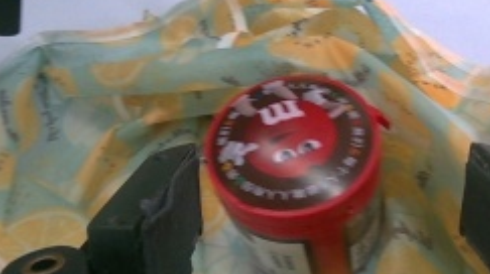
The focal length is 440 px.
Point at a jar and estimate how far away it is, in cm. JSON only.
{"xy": [297, 180], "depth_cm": 14.6}
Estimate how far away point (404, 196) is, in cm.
18.8
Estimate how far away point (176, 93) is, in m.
0.221
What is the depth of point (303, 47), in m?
0.191
